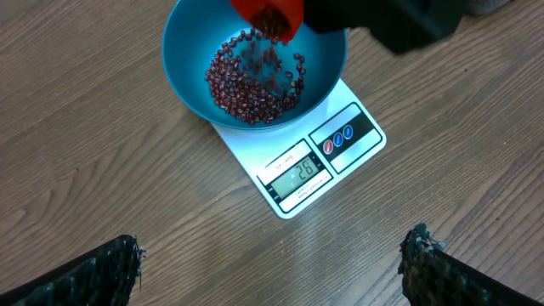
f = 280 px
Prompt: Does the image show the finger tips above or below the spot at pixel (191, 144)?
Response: below

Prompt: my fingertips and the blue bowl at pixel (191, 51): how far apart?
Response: ~25.3 centimeters

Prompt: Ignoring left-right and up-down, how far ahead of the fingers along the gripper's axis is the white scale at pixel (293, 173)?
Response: ~19.4 centimeters

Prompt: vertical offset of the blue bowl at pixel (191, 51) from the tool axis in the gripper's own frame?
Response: 4.1 centimeters up

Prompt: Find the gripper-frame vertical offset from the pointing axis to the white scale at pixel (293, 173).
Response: 8.2 centimeters down

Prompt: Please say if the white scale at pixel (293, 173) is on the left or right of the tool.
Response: right

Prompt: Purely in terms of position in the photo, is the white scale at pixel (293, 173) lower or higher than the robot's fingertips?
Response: higher

